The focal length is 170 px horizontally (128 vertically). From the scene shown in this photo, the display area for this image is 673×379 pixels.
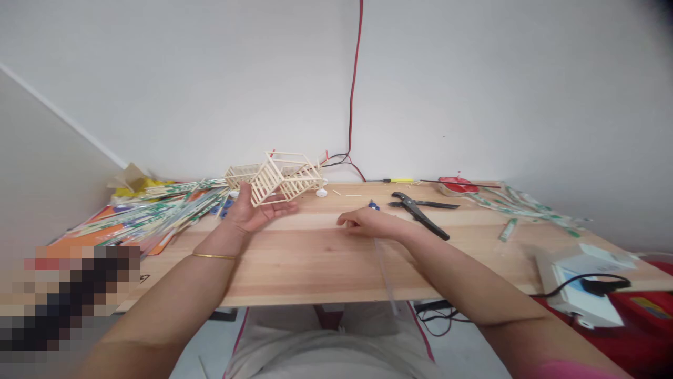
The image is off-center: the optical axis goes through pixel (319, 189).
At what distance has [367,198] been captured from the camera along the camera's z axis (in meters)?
0.48

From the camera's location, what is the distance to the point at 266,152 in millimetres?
255

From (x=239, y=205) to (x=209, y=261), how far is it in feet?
0.40

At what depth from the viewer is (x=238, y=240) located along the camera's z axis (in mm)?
304

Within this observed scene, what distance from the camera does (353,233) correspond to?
346 mm

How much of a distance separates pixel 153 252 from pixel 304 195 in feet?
1.19

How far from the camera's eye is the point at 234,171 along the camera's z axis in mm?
481

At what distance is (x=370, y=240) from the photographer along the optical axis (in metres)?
0.35

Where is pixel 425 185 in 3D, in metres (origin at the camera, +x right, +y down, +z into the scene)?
(0.350, -0.019, 0.550)

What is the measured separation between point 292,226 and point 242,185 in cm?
17.0

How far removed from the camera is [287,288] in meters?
0.28

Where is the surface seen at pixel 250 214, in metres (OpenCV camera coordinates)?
(-0.132, 0.062, 0.319)

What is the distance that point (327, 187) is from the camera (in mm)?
525

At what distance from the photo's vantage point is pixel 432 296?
27.6cm

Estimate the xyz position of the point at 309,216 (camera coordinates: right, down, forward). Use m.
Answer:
(-0.024, 0.089, 0.412)
